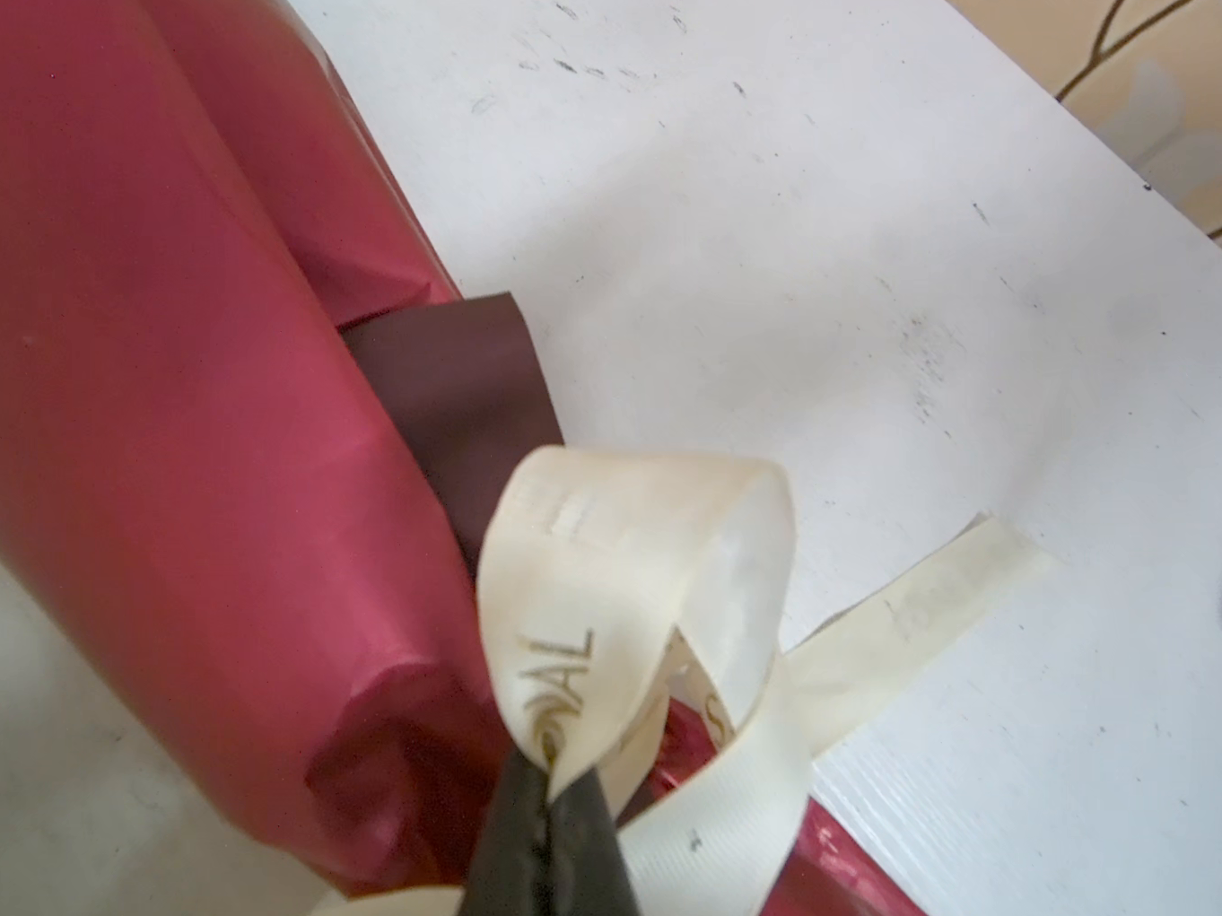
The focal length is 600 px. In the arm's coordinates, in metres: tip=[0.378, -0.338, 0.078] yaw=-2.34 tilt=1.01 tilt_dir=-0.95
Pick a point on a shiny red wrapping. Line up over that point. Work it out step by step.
Shiny red wrapping: at (43, 173)
Going straight down, the gripper lands at: (475, 784)
Offset right in the image: about -0.084 m
Offset up in the image: about 0.072 m
Image right, in the arm's axes = (cos(yaw), sin(yaw)) = (cos(-2.34), sin(-2.34)) = (-0.696, -0.718)
Image up, in the arm's axes = (-sin(yaw), cos(yaw)) = (0.718, -0.696)
Move = offset right * image right + offset up * image up = -0.084 * (-0.696, -0.718) + 0.072 * (0.718, -0.696) = (0.110, 0.010) m
Target = tip + move = (0.378, -0.338) + (0.110, 0.010) = (0.488, -0.328) m
Distance to move = sqrt(0.110^2 + 0.010^2) = 0.110 m
Lined up before the move (within 0.02 m)? 0.110 >= 0.02, so no
